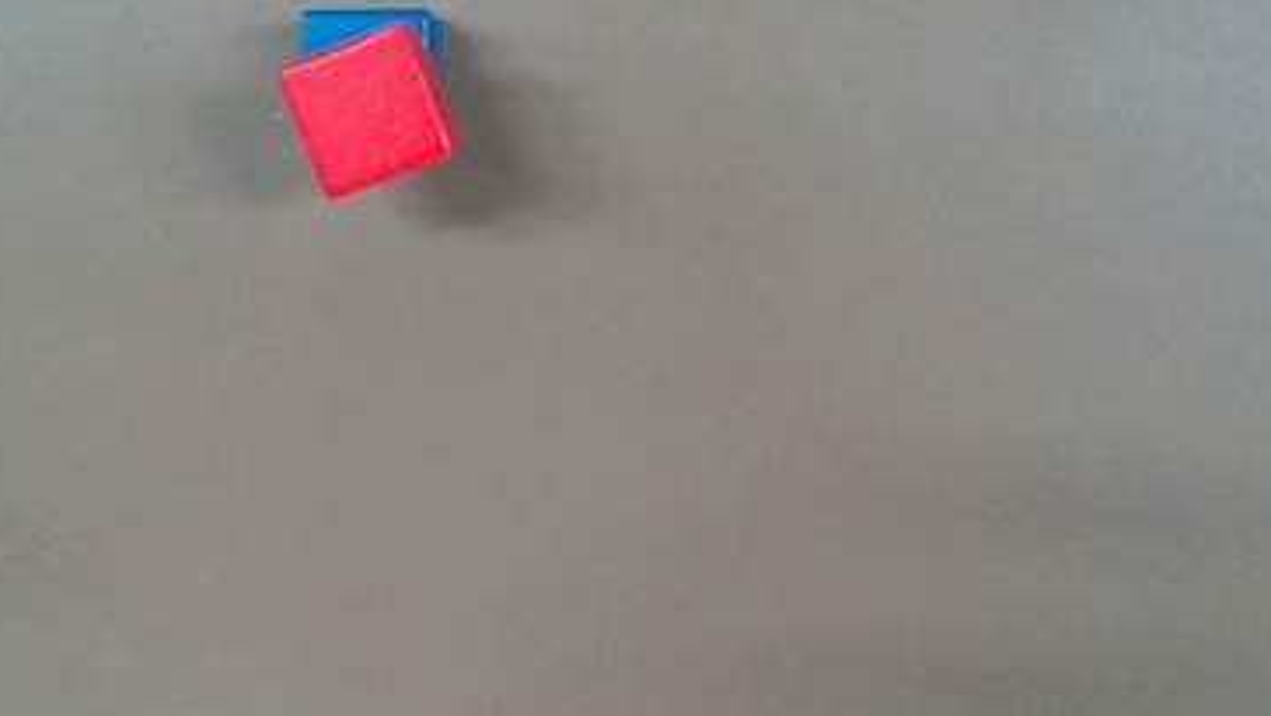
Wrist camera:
- How wide is the red block seen at x=368, y=103, so I know how far to open the claw? Answer in cm. Round it. Leave out the unit.
= 5
- How far does the camera sit from the blue block seen at x=329, y=26? Answer in cm. Round it. Leave out the unit.
= 52
- What's the z-distance of the red block seen at x=368, y=103 from the camera? Answer in cm. Round it. Leave out the unit.
= 48
